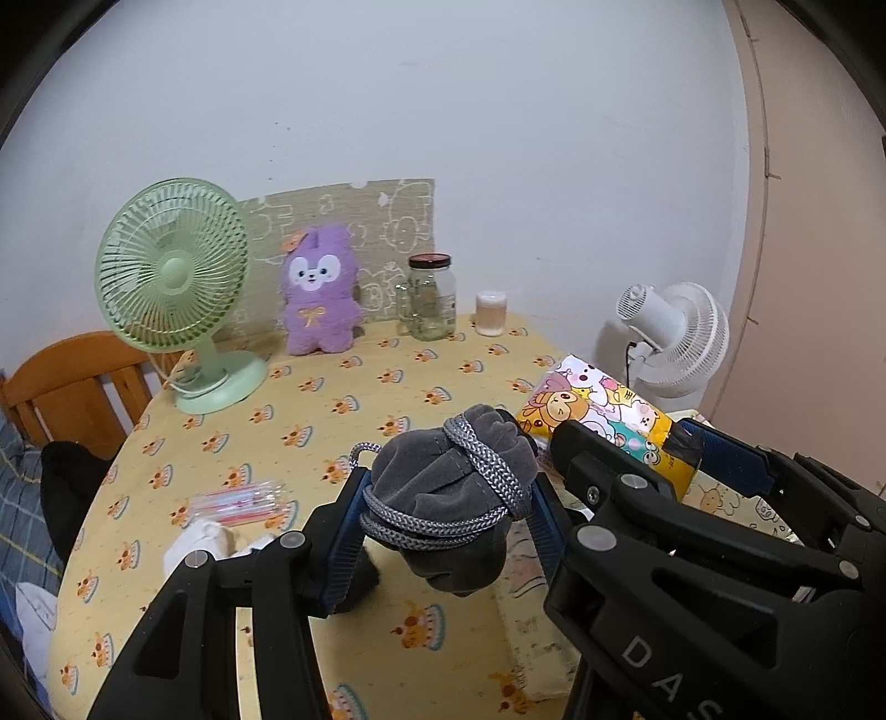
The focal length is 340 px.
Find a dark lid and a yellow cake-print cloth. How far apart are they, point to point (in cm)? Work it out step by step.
Dark lid: pixel (430, 262), depth ≈ 52.1 cm
Yellow cake-print cloth: pixel (333, 399), depth ≈ 43.7 cm
Gap across the image ≈ 24.9 cm
Depth gap = 52.1 − 43.7 = 8.4 cm
Straight-line distance = √(gap across the image² + depth gap²) = √(24.9² + 8.4²) = 26.3 cm
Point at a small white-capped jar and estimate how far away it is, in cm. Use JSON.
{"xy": [492, 313], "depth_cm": 58.6}
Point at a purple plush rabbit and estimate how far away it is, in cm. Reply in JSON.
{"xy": [320, 288], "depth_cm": 51.0}
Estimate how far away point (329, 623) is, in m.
0.19
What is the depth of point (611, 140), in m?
0.56
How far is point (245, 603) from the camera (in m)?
0.06
